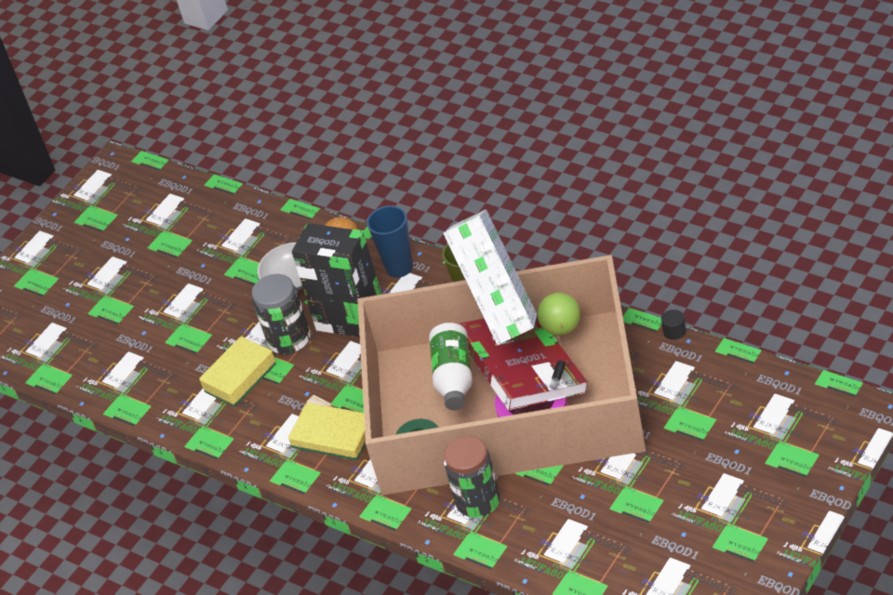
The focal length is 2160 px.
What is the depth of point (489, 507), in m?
3.157
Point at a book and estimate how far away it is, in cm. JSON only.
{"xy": [523, 364], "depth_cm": 325.1}
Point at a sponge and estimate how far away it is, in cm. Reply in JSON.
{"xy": [329, 431], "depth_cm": 330.4}
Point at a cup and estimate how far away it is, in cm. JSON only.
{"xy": [392, 240], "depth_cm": 347.6}
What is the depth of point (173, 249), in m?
3.691
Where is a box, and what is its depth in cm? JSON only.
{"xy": [491, 276], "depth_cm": 310.3}
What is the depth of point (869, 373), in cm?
419.9
